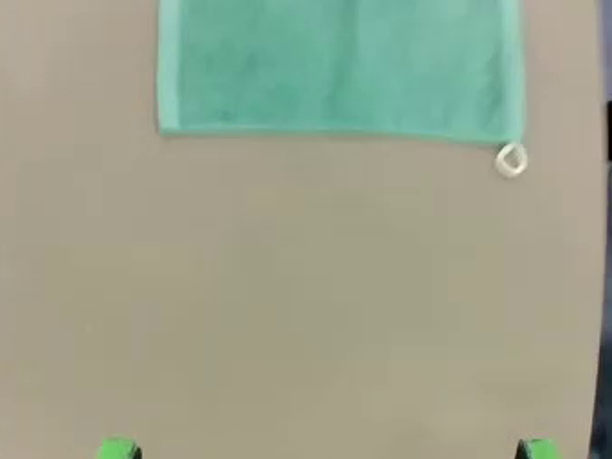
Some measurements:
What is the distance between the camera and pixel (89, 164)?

54.0 cm

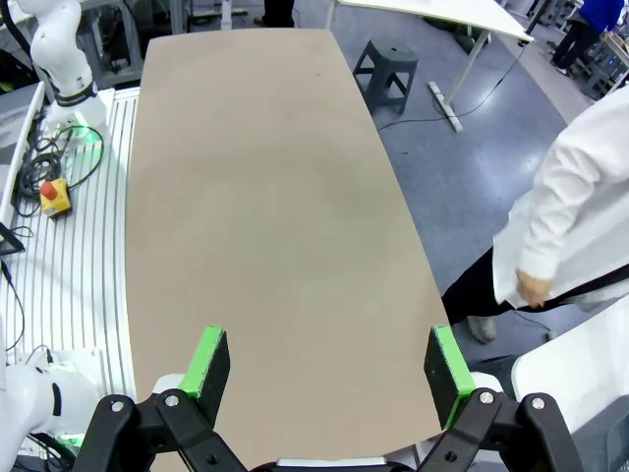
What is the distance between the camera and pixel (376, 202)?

76.7 cm

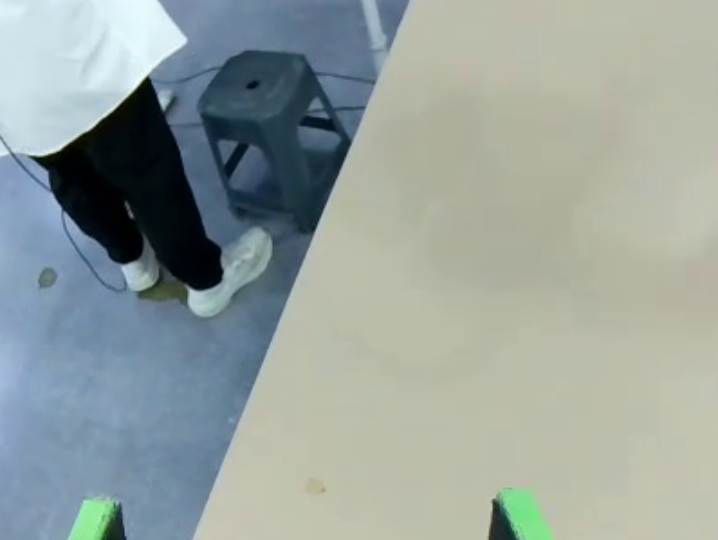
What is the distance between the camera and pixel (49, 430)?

171.2 cm

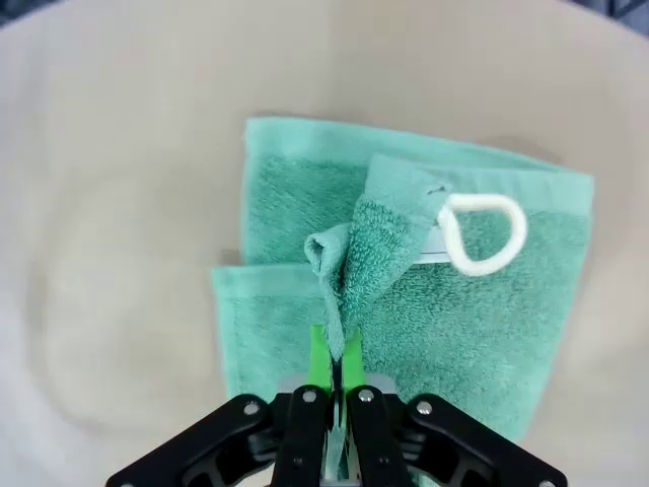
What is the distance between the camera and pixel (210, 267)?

18.9 cm

